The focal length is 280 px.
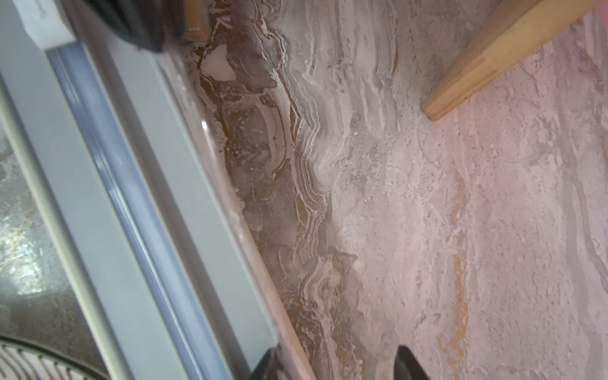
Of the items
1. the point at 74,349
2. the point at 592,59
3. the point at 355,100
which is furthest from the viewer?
the point at 592,59

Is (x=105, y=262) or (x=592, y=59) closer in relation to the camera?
(x=105, y=262)

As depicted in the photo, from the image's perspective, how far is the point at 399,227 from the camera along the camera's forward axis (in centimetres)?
17.3

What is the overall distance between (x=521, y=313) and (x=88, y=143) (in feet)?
0.802

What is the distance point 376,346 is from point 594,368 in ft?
0.540

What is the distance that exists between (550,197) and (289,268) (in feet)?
0.641

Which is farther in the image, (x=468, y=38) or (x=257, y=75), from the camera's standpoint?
(x=468, y=38)

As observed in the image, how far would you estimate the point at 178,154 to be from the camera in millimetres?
102

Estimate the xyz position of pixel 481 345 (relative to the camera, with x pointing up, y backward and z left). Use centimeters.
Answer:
(-9.3, -16.7, -11.4)

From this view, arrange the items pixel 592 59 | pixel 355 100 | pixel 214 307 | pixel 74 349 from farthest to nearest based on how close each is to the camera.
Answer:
pixel 592 59
pixel 355 100
pixel 74 349
pixel 214 307

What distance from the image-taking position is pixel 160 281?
93 millimetres

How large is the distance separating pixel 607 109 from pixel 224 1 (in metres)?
0.302

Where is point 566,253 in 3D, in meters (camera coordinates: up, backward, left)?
(-0.043, -0.185, -0.191)

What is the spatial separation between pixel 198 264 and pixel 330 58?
145 millimetres

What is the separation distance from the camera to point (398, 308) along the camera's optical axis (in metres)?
0.165

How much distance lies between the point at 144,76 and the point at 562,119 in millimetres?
274

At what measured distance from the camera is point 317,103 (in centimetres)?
18.0

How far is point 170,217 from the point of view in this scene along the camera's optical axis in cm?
9.7

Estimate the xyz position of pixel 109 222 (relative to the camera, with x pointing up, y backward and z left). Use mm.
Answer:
(-10, -96, 60)

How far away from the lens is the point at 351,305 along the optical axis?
0.531ft

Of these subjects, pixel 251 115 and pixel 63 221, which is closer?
pixel 63 221

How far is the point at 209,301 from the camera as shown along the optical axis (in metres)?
0.094

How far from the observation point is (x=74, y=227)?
0.316 feet
